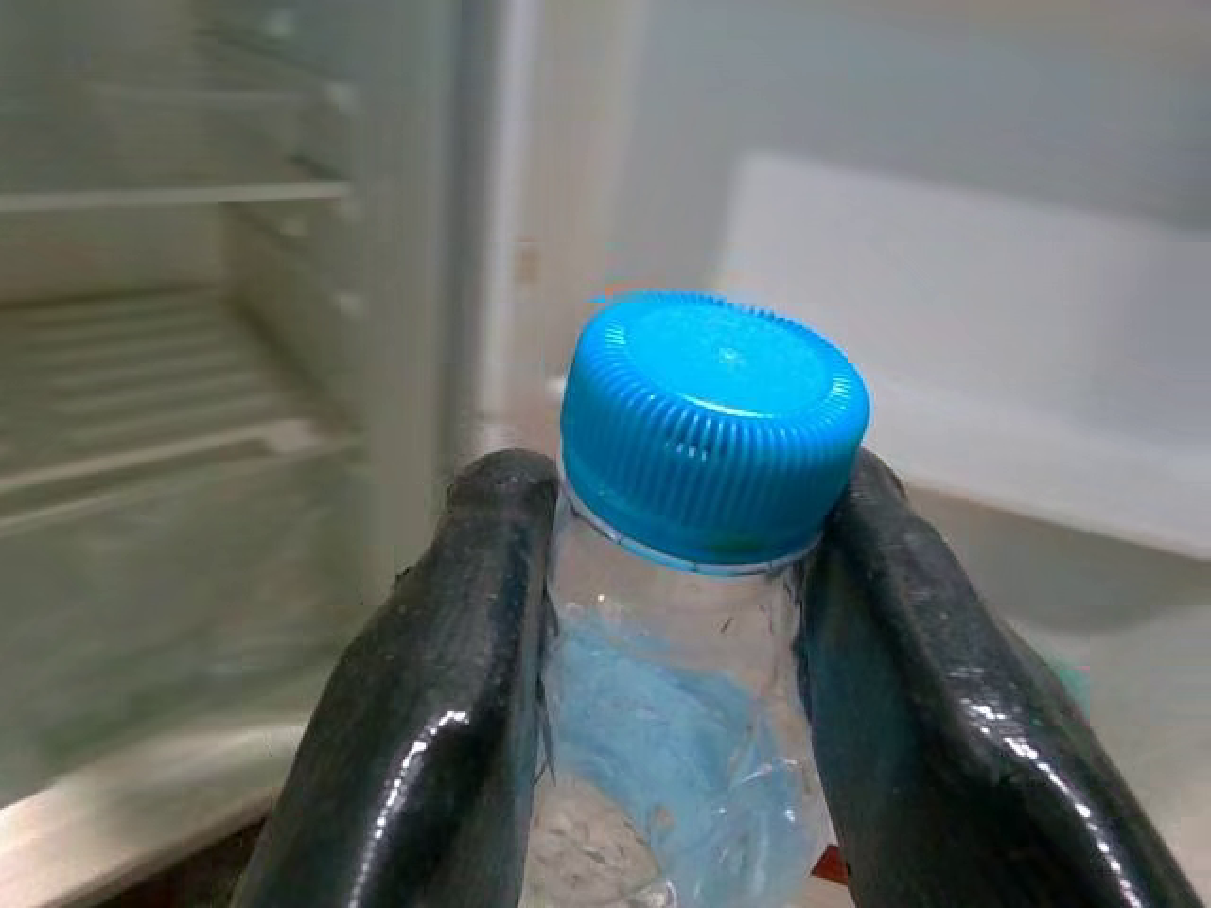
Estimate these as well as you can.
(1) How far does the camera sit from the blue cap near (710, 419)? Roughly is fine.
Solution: 7cm from the camera.
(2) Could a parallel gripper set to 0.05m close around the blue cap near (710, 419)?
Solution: yep
